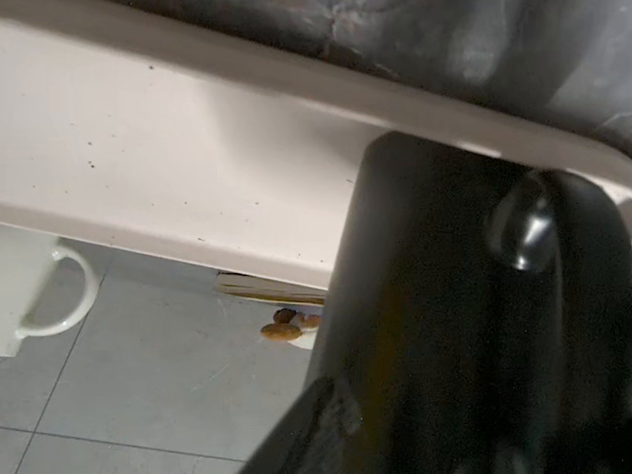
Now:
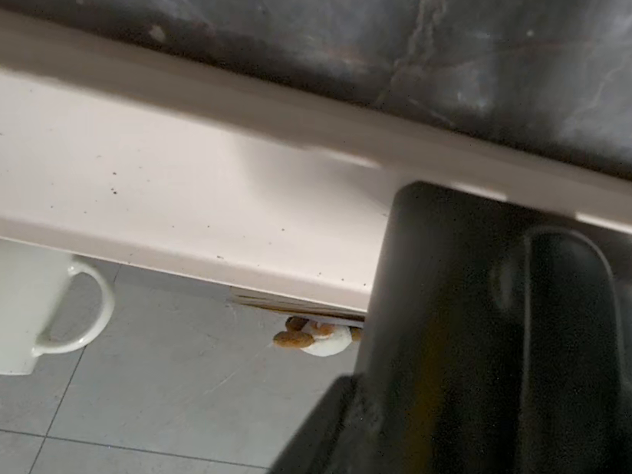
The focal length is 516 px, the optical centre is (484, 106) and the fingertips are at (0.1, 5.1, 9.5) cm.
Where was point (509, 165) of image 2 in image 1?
[460, 114]
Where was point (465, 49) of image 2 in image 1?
out of view
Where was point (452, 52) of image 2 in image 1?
out of view
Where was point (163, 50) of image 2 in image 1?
[123, 2]
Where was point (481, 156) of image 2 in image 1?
[433, 105]
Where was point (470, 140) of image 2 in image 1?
[417, 91]
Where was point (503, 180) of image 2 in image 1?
[457, 130]
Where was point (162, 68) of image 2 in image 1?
[124, 17]
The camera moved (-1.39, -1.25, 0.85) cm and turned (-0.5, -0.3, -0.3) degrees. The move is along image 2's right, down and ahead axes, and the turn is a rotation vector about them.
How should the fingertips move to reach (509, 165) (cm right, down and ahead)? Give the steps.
In image 1: (460, 114)
Lens distortion: small
With the camera's turn undone = (460, 114) rotated by (0.5, 0.3, 0.3) degrees = (463, 109)
Shift in y = 109 − 165 = -56 px
Pixels from centre = 109 − 106 = 3 px
Depth = (focal length × move down − pixels from centre × move ahead) / shift = (516 × (-1.25) − 3 × 0.85) / (-56) = (-645 − 2.55) / (-56) = -647.55 / (-56) = 11.6 cm
Right of the camera = (x − centre x) × depth / focal length = (509 − 484) × 11.6 / 516 = 0.6 cm
Down from the camera = (y − centre y) × depth / focal length = (165 − 106) × 11.6 / 516 = 1.3 cm
From the fingertips = (right, down, depth) − fingertips = (0.6, 1.3, 11.6) − (0.1, 5.1, 9.5) = (0.5, -3.8, 2.1) cm
Between the fingers? no
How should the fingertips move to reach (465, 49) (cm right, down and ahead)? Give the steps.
In image 1: out of view, so can't triangulate
Estimated depth ≈ 9.4 cm
Right of the camera = (x − centre x) × depth / focal length = (465 − 484) × 9.4 / 516 = -0.3 cm
Down from the camera = (y − centre y) × depth / focal length = (49 − 106) × 9.4 / 516 = -1.0 cm
From the fingertips = (right, down, depth) − fingertips = (-0.3, -1.0, 9.4) − (0.1, 5.1, 9.5) = (-0.4, -6.1, -0.1) cm
Between the fingers? no
